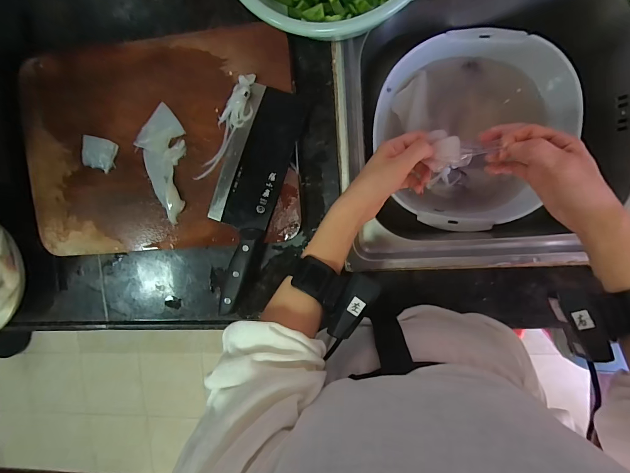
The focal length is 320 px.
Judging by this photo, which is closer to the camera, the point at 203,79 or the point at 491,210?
the point at 203,79

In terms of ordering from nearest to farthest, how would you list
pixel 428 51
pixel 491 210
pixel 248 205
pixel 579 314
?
pixel 579 314 → pixel 248 205 → pixel 428 51 → pixel 491 210

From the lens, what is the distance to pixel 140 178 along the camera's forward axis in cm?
43.8

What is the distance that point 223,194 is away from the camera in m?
0.422

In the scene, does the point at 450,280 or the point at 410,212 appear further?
the point at 410,212

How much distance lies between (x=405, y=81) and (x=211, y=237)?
1.300ft

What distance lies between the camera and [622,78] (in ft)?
1.396

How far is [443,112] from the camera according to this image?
558mm

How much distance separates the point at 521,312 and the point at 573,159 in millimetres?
201

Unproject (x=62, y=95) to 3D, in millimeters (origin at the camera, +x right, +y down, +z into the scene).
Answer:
(-340, -190, 438)

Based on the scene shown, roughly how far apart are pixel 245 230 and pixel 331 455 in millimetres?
274

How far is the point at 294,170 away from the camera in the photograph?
16.42 inches

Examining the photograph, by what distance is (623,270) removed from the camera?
0.292 metres

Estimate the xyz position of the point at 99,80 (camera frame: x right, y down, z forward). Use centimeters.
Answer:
(-28.5, -20.6, 43.0)

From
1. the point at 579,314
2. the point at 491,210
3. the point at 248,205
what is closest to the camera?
the point at 579,314

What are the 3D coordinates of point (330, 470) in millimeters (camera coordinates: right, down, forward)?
(9, 138, 191)

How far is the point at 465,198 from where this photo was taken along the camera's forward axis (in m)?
0.571

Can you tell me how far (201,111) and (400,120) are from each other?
0.323 metres

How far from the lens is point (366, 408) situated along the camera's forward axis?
24.6 centimetres

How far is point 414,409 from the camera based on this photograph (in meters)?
0.237

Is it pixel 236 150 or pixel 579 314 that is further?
pixel 236 150

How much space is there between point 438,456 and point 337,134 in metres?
0.363

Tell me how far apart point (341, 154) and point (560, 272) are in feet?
1.023
